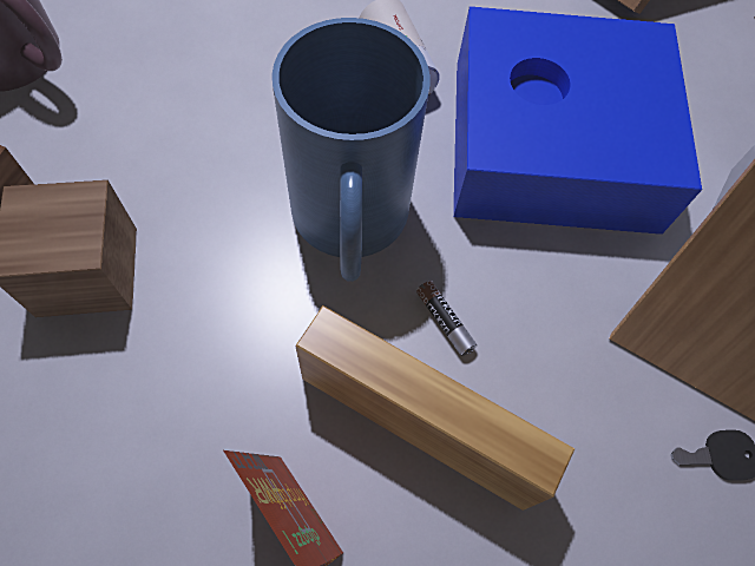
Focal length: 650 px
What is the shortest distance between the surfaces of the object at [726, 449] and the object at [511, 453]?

6.7 cm

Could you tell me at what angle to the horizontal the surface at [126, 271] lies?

90°

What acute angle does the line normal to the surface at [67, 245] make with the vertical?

0°

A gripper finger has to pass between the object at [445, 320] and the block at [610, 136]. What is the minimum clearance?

4.8 cm

